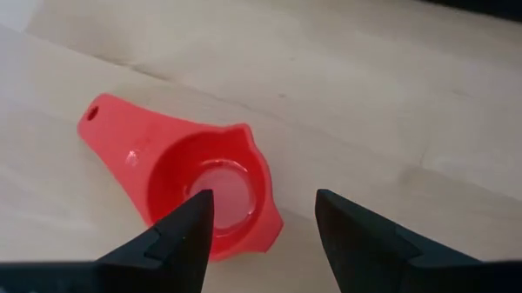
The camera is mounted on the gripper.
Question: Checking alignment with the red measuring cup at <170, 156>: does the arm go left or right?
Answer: left

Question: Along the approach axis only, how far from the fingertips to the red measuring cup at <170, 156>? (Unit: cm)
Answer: 4.3

